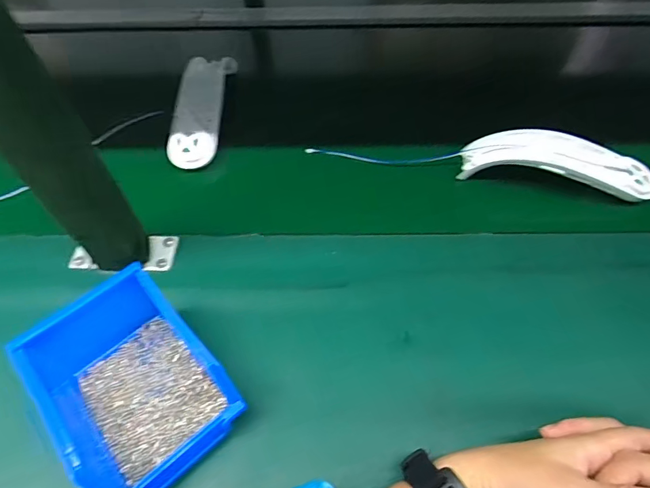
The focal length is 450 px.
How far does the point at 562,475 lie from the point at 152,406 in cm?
29.5

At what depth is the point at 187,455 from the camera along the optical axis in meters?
0.32

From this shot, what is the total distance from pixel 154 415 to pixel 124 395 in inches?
1.39

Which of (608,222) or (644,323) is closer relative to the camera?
(644,323)

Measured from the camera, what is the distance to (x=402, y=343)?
1.330 feet

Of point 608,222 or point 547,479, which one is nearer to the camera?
point 547,479

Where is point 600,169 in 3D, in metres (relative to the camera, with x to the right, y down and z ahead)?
(0.291, -0.079, 0.467)

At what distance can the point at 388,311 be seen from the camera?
420mm

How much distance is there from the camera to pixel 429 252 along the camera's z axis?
1.479 feet

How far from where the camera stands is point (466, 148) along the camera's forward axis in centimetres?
49.7

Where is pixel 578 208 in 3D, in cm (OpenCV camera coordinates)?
(29.6, -4.2, 51.5)

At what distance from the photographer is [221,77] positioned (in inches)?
21.67

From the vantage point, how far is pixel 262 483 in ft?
1.12

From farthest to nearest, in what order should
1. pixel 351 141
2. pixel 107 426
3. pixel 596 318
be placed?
pixel 351 141 > pixel 596 318 > pixel 107 426

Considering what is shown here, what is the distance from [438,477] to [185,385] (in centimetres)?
20.6

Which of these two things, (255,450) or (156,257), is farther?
(156,257)

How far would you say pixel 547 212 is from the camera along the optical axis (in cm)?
54.9

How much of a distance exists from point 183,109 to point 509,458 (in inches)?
19.15

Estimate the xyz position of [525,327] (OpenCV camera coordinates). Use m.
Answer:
(0.251, 0.104, 0.556)

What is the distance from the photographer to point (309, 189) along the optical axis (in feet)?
1.84

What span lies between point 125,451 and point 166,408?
3.9 centimetres

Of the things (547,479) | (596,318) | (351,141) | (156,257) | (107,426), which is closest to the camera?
(547,479)

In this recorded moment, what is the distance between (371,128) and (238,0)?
0.46 metres
